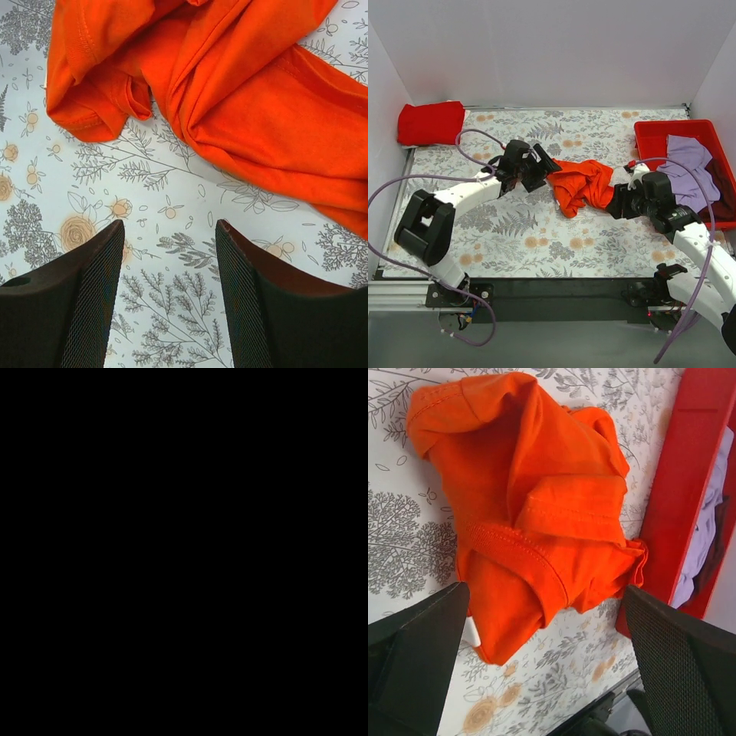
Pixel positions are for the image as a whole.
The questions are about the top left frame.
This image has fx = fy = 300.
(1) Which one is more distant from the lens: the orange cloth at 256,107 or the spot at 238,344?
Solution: orange cloth at 256,107
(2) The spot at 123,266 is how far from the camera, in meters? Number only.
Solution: 0.272
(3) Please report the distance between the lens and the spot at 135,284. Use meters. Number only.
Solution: 0.269
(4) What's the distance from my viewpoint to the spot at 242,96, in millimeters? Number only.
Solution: 227
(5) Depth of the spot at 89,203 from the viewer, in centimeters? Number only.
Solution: 28.1
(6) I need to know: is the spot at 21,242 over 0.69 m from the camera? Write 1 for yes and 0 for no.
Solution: 0
